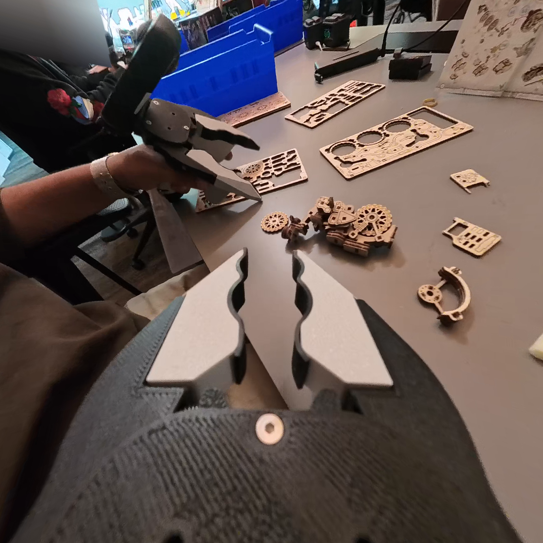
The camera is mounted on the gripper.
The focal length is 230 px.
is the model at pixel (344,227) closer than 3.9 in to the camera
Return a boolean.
false

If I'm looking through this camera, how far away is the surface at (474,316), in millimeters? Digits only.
162

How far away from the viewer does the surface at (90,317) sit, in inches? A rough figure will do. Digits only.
10

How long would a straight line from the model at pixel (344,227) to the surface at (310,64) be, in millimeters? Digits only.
646

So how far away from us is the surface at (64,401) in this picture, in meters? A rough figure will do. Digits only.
0.18

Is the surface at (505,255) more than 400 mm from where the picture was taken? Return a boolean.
false

